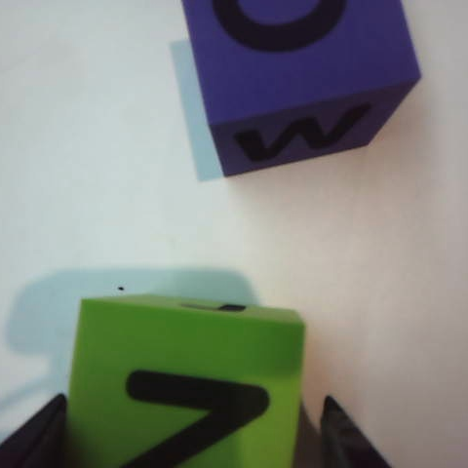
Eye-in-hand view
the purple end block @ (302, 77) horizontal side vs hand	right
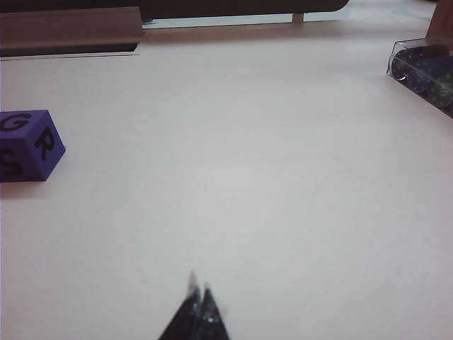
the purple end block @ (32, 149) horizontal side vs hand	left
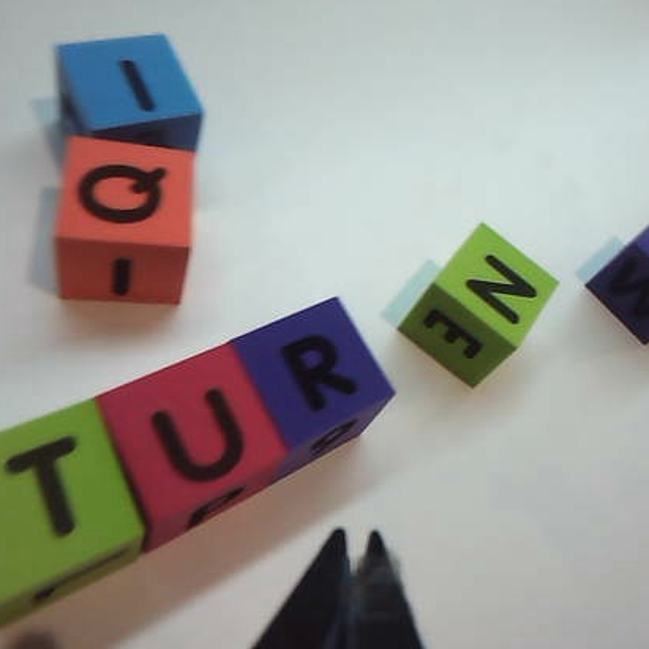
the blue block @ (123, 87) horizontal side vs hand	left
